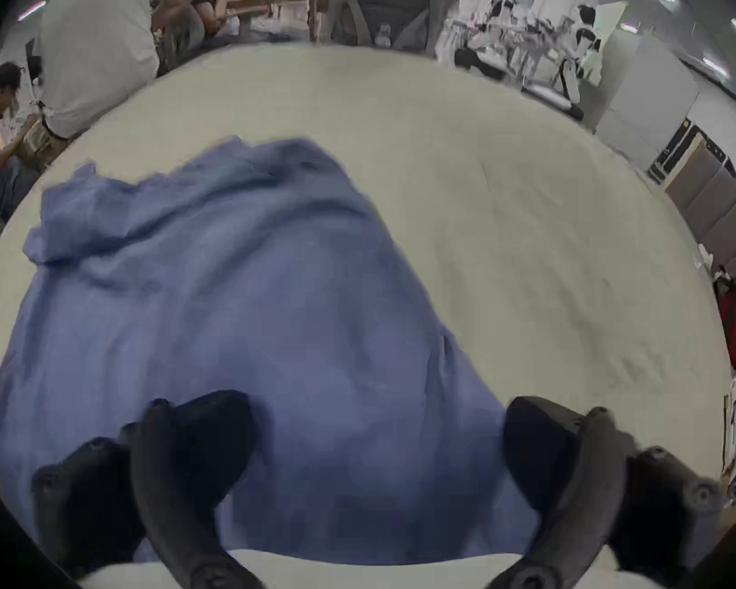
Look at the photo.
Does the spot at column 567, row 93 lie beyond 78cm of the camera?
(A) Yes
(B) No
(A) Yes
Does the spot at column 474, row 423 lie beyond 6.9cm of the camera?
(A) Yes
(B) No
(A) Yes
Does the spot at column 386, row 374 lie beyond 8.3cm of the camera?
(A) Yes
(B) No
(A) Yes
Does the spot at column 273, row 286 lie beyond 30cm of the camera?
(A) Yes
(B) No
(B) No
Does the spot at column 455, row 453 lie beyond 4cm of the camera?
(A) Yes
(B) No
(A) Yes
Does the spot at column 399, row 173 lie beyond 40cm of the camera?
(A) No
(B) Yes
(A) No
